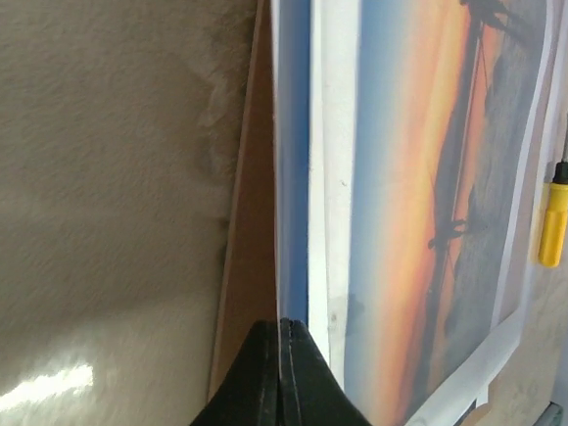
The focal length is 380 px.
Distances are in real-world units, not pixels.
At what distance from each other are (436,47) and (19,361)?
7.62 inches

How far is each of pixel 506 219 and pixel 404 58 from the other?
18.2cm

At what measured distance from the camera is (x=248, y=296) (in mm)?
124

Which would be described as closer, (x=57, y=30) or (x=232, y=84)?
(x=57, y=30)

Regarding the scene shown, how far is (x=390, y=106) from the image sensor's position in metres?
0.160

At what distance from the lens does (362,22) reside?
13.9cm

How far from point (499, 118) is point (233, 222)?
208 millimetres

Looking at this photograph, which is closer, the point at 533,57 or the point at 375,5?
the point at 375,5

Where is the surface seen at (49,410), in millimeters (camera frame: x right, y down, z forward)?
(-56, 47, 90)

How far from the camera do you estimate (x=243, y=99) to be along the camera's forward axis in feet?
0.362

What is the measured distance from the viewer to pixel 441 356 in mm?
246

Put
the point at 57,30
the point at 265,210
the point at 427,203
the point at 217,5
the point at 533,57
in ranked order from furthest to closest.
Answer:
the point at 533,57 → the point at 427,203 → the point at 265,210 → the point at 217,5 → the point at 57,30

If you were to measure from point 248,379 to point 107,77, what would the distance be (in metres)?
0.071

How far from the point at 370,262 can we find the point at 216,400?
12.2 centimetres

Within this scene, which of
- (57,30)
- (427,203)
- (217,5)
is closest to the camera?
(57,30)

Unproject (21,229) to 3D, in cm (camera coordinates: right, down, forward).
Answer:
(-5.6, 0.4, 7.9)

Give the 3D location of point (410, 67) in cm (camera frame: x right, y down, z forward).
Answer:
(5.5, -6.3, 16.5)

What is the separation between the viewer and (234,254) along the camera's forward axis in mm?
118

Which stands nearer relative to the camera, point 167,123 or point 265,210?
point 167,123

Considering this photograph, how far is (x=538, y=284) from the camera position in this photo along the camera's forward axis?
39.1cm

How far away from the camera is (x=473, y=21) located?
197 mm

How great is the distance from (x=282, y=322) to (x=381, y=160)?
97 millimetres

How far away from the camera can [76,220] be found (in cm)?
8.6
